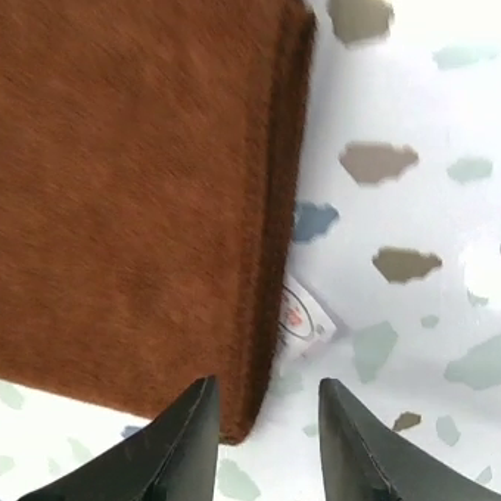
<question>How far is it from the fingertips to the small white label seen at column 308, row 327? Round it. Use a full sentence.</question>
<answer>The gap between the jaw tips and the small white label seen at column 308, row 327 is about 0.04 m.</answer>
